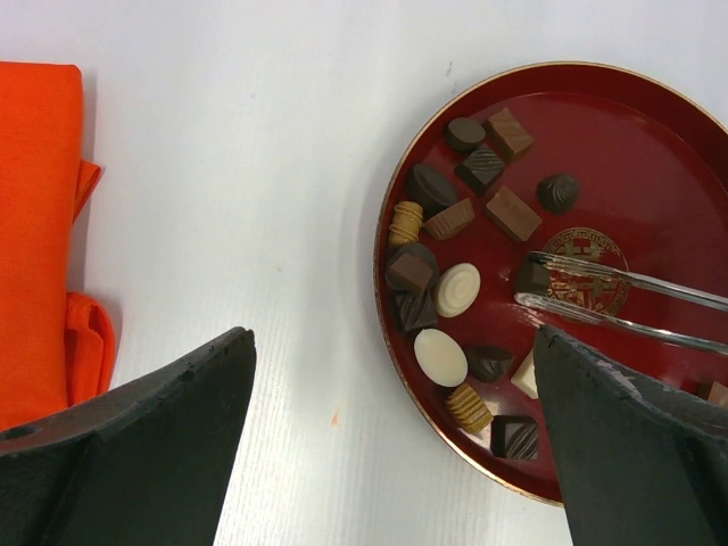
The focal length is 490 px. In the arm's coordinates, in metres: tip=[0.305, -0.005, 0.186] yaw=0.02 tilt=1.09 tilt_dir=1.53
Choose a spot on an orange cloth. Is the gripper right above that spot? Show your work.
Orange cloth: at (10, 338)
Spot straight below the gripper: (364, 356)
Offset right in the image ≈ -0.202 m
Offset up in the image ≈ 0.009 m
Image right, in the arm's axes = (cos(yaw), sin(yaw)) = (cos(0.02), sin(0.02)) = (1.000, 0.020)
Image up, in the arm's axes = (-sin(yaw), cos(yaw)) = (-0.020, 1.000)
Move = offset right × image right + offset up × image up = -0.202 × (1.000, 0.020) + 0.009 × (-0.020, 1.000) = (-0.202, 0.005) m
Goal = tip + move = (0.305, -0.005) + (-0.202, 0.005) = (0.103, 0.000) m
Distance to move = √((-0.202)² + 0.005²) = 0.202 m
Lined up (within 0.02 m)? 0.202 ≥ 0.02, so no
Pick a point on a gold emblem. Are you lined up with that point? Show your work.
Gold emblem: at (580, 243)
Spot straight below the gripper: (364, 356)
Offset right in the image ≈ 0.153 m
Offset up in the image ≈ 0.079 m
Image right, in the arm's axes = (cos(yaw), sin(yaw)) = (cos(0.02), sin(0.02)) = (1.000, 0.020)
Image up, in the arm's axes = (-sin(yaw), cos(yaw)) = (-0.020, 1.000)
Move = offset right × image right + offset up × image up = 0.153 × (1.000, 0.020) + 0.079 × (-0.020, 1.000) = (0.151, 0.082) m
Goal = tip + move = (0.305, -0.005) + (0.151, 0.082) = (0.456, 0.077) m
Distance to move = √(0.151² + 0.082²) = 0.172 m
Lined up (within 0.02 m)? 0.172 ≥ 0.02, so no
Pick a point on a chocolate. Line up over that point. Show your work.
Chocolate: at (510, 213)
Spot straight below the gripper: (364, 356)
Offset right in the image ≈ 0.096 m
Offset up in the image ≈ 0.094 m
Image right, in the arm's axes = (cos(yaw), sin(yaw)) = (cos(0.02), sin(0.02)) = (1.000, 0.020)
Image up, in the arm's axes = (-sin(yaw), cos(yaw)) = (-0.020, 1.000)
Move = offset right × image right + offset up × image up = 0.096 × (1.000, 0.020) + 0.094 × (-0.020, 1.000) = (0.094, 0.096) m
Goal = tip + move = (0.305, -0.005) + (0.094, 0.096) = (0.399, 0.091) m
Distance to move = √(0.094² + 0.096²) = 0.134 m
Lined up to begin with (within 0.02 m)? 0.134 ≥ 0.02, so no
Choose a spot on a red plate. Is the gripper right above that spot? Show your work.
Red plate: at (673, 216)
Spot straight below the gripper: (364, 356)
Offset right in the image ≈ 0.230 m
Offset up in the image ≈ 0.102 m
Image right, in the arm's axes = (cos(yaw), sin(yaw)) = (cos(0.02), sin(0.02)) = (1.000, 0.020)
Image up, in the arm's axes = (-sin(yaw), cos(yaw)) = (-0.020, 1.000)
Move = offset right × image right + offset up × image up = 0.230 × (1.000, 0.020) + 0.102 × (-0.020, 1.000) = (0.228, 0.107) m
Goal = tip + move = (0.305, -0.005) + (0.228, 0.107) = (0.533, 0.102) m
Distance to move = √(0.228² + 0.107²) = 0.252 m
Lined up (within 0.02 m)? 0.252 ≥ 0.02, so no
